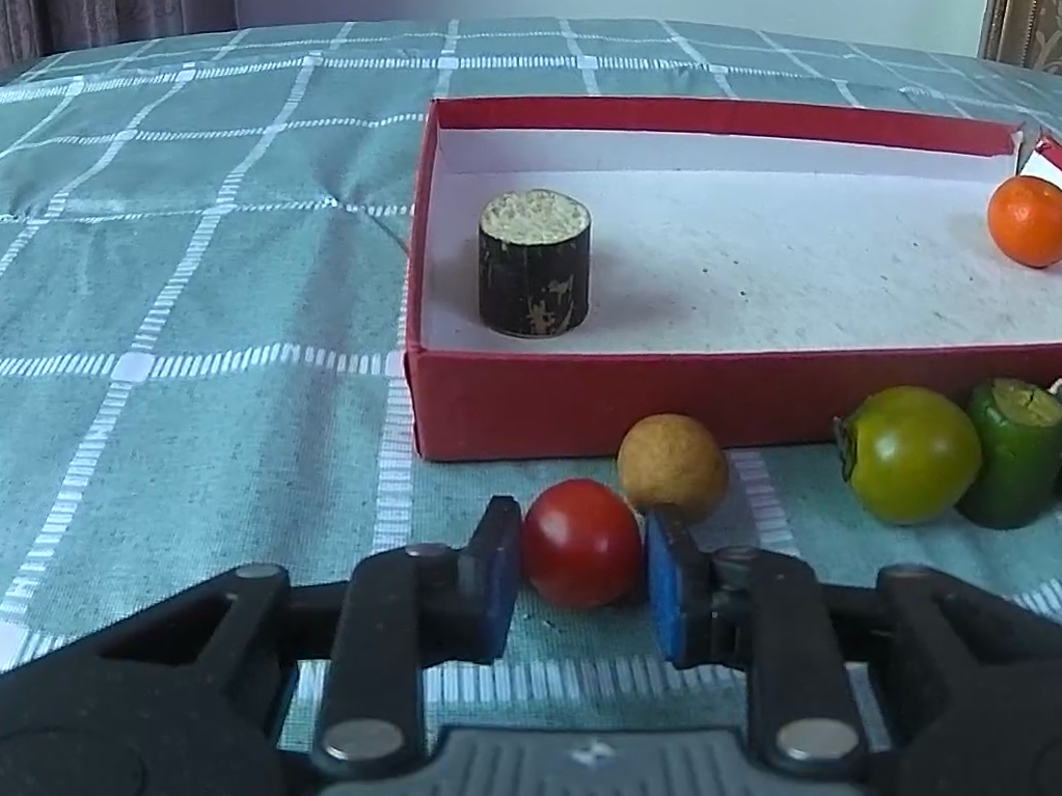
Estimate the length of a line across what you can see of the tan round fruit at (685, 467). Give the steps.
Physical size ≈ 2.6 cm
Edge pixels: (618, 454), (728, 476)
Size in the image = sqrt((728 - 618)^2 + (476 - 454)^2) = 112 px
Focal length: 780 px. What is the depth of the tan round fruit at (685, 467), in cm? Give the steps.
Depth = focal length * physical size / size in the image = 780 * 2.6 / 112 = 18.1 cm
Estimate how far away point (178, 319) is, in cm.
23.5
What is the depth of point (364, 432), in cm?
20.0
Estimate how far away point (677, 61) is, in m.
0.53
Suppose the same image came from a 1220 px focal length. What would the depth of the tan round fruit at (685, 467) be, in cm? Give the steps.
Depth = focal length * physical size / size in the image = 1220 * 2.6 / 112 = 28.3 cm
